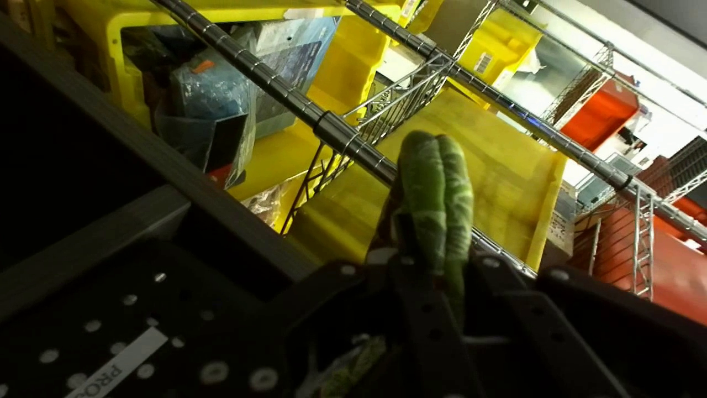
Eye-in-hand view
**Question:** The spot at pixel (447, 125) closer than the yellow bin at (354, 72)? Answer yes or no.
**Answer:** yes

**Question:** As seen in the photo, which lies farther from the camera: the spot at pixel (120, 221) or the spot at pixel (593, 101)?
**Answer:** spot at pixel (593, 101)

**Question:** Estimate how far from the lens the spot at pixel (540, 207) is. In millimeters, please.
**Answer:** 620

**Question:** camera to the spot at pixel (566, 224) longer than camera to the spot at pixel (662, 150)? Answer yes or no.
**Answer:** no

